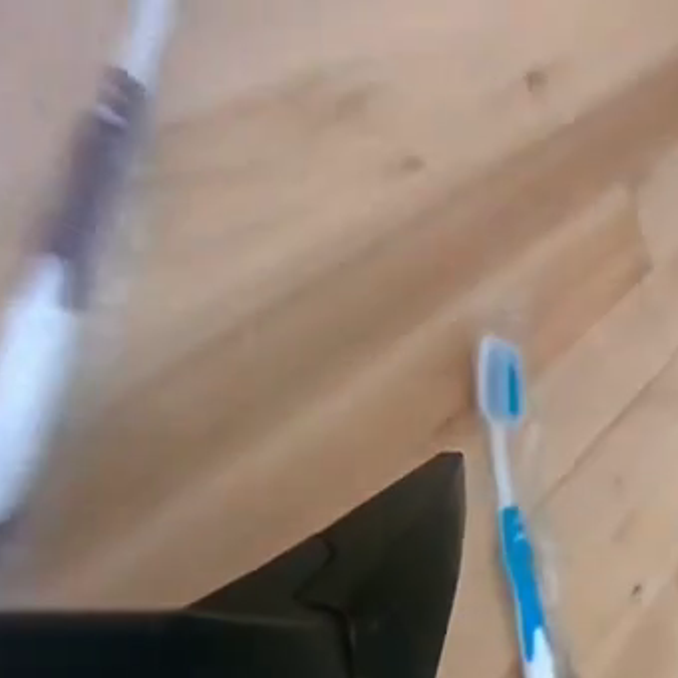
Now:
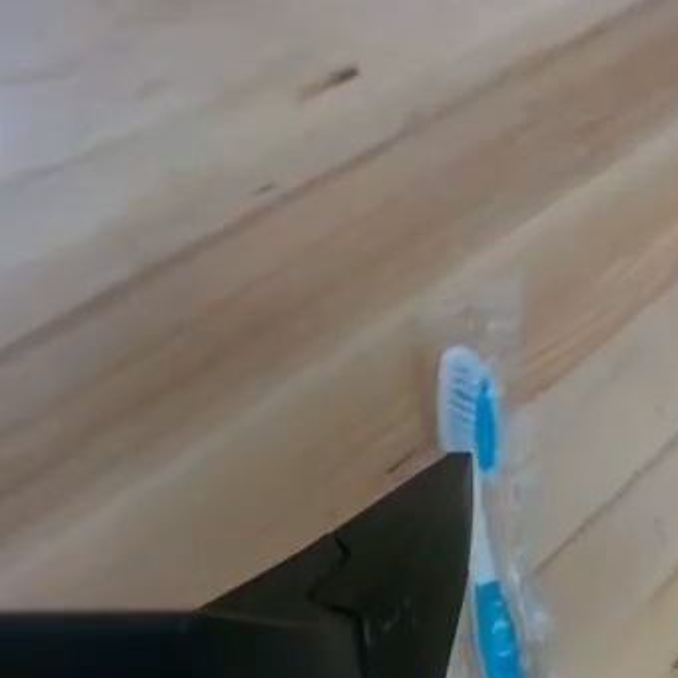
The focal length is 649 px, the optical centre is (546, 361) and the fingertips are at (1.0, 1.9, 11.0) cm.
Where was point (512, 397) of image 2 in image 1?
[526, 369]
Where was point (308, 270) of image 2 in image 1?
[399, 282]
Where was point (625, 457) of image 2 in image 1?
[592, 425]
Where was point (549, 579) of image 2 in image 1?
[547, 513]
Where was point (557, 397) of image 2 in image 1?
[550, 375]
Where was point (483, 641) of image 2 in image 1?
[508, 547]
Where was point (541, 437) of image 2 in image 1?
[542, 403]
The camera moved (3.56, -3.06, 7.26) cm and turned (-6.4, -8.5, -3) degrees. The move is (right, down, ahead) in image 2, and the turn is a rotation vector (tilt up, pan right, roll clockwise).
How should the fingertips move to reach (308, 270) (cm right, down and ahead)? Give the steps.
Match in image 1: (399, 282)
Lens distortion: small
Corrected for the turn = (399, 282) rotated by (6.4, 8.5, 3) degrees = (502, 204)
Parallax in x = 502 − 308 = 194 px
Pixels from centre = 502 − 546 = -44 px
Depth = (focal length × move right − pixels from centre × move ahead) / parallax = (649 × 3.56 − (-44) × 7.26) / 194 = (2310.44 − (-319.44)) / 194 = 2629.88 / 194 = 13.6 cm
Right of the camera = (x − centre x) × depth / focal length = (308 − 546) × 13.6 / 649 = -5.0 cm
Down from the camera = (y − centre y) × depth / focal length = (270 − 361) × 13.6 / 649 = -1.9 cm
From the fingertips = (right, down, depth) − fingertips = (-5.0, -1.9, 13.6) − (1.0, 1.9, 11.0) = (-6.0, -3.8, 2.6) cm
Would the fingertips close on that exact spot? no
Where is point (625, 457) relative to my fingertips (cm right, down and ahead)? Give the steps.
Match in image 1: (592, 425)
Lens distortion: small
Corrected for the turn = (592, 425) rotated by (6.4, 8.5, 3) degrees = (689, 358)
Parallax in y = 358 − 457 = -99 px
Pixels from centre = 358 − 361 = -3 px
Depth = (focal length × move down − pixels from centre × move ahead) / parallax = (649 × (-3.06) − (-3) × 7.26) / (-99) = (-1985.94 − (-21.78)) / (-99) = -1964.16 / (-99) = 19.8 cm
Right of the camera = (x − centre x) × depth / focal length = (625 − 546) × 19.8 / 649 = 2.4 cm
Down from the camera = (y − centre y) × depth / focal length = (457 − 361) × 19.8 / 649 = 2.9 cm
From the fingertips = (right, down, depth) − fingertips = (2.4, 2.9, 19.8) − (1.0, 1.9, 11.0) = (1.4, 1.0, 8.8) cm
Would the fingertips close on that exact spot? no
